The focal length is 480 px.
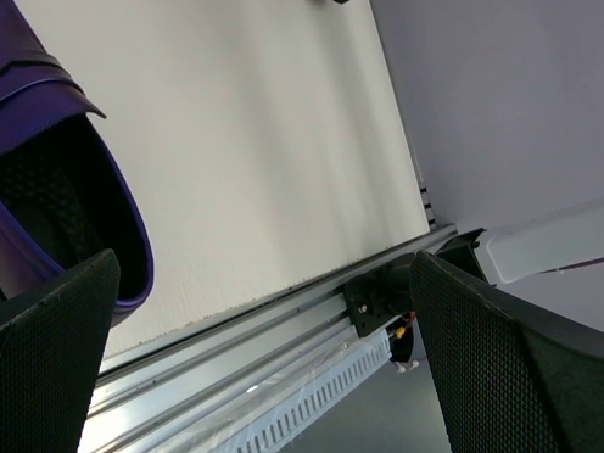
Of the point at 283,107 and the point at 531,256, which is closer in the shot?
the point at 531,256

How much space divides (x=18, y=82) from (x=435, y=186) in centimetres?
79.0

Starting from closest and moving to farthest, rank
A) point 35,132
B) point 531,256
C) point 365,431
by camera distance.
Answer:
point 35,132
point 531,256
point 365,431

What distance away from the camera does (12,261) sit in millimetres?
249

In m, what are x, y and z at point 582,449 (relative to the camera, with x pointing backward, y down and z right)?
(-0.074, 0.033, 0.042)

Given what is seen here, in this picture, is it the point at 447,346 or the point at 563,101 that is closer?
the point at 447,346

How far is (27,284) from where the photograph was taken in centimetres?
25.5

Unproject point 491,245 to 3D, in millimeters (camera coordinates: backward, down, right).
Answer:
(-549, 21, 212)

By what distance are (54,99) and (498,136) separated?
0.766 meters

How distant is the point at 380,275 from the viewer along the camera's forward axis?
647 millimetres

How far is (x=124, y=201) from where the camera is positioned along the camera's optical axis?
290 millimetres

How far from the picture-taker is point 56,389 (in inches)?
4.12

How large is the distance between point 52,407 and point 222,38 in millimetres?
482

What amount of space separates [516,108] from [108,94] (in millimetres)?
687

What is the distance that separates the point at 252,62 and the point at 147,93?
16.5cm

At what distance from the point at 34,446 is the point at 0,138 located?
205 mm

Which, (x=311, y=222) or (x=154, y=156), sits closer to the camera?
(x=154, y=156)

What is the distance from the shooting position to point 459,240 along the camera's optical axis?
0.594 m

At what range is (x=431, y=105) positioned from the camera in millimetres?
901

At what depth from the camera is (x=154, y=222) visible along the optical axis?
0.404 metres

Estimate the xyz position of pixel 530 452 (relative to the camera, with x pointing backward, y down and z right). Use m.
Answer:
(-0.088, 0.040, 0.040)

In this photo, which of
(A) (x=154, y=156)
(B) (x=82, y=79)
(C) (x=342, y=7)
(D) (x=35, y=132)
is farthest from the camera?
(C) (x=342, y=7)

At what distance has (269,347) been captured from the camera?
19.02 inches
